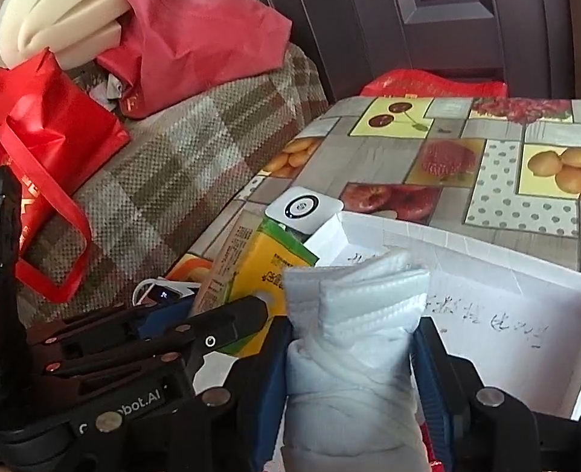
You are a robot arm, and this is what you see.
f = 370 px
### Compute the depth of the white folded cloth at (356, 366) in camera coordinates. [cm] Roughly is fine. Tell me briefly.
It's about 9 centimetres away.

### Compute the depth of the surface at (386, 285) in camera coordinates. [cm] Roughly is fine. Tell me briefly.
It's about 10 centimetres away.

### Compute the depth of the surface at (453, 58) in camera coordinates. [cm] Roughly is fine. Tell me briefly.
It's about 71 centimetres away.

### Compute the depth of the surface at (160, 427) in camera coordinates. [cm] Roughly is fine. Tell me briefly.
It's about 7 centimetres away.

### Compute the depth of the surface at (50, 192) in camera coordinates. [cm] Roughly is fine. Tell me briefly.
It's about 39 centimetres away.

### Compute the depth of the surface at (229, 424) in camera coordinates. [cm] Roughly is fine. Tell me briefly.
It's about 7 centimetres away.

